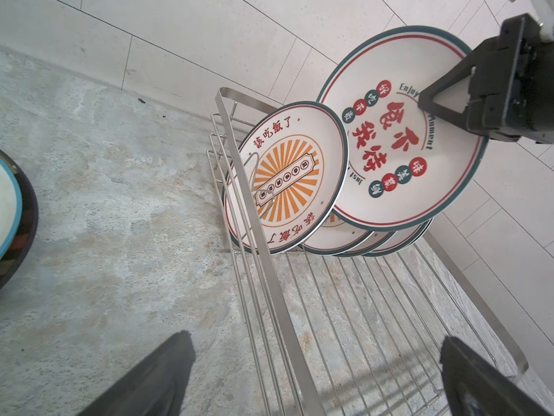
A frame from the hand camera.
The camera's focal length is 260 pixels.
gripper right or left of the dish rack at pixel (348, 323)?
Left.
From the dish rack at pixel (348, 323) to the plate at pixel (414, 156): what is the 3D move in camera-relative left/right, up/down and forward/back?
5.9 cm to the right / 19.4 cm up / 7.3 cm back.
